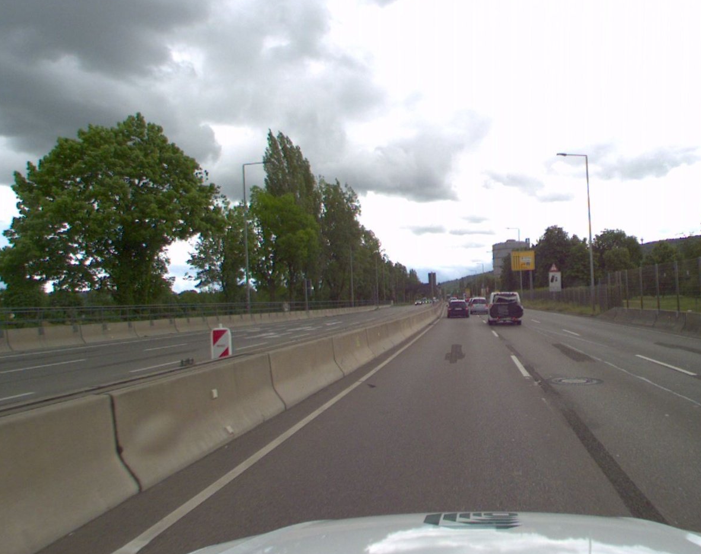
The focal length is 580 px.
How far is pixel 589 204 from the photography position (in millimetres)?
37211

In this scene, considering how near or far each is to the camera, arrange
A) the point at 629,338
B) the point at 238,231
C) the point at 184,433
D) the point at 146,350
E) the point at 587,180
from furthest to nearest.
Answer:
the point at 238,231, the point at 587,180, the point at 146,350, the point at 629,338, the point at 184,433

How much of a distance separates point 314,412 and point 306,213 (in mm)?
58950

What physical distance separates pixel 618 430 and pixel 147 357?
15486 mm

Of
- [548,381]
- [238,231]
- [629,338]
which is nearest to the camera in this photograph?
[548,381]

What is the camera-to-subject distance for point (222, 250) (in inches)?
1970

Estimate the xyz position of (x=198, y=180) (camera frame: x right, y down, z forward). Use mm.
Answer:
(-8953, -5880, 38661)

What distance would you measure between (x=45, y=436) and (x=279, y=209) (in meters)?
55.4

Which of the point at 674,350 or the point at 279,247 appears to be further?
the point at 279,247

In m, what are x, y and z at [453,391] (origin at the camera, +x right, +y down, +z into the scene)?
(1.74, 1.87, 9.27)

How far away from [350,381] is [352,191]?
71.5 meters

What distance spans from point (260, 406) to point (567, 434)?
386cm

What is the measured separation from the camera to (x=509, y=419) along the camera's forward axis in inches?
275

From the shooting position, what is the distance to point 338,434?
6.72 metres

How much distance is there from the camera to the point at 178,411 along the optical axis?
5.98m

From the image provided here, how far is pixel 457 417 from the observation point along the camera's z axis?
726 cm

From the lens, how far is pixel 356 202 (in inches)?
3198

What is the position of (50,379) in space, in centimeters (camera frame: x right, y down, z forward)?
(-615, 218, 1369)

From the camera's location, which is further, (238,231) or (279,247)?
(279,247)

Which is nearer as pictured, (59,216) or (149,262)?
(59,216)

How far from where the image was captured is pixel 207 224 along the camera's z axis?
3651 cm

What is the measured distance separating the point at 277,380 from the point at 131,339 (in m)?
20.7

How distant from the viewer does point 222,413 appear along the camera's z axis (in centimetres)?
679
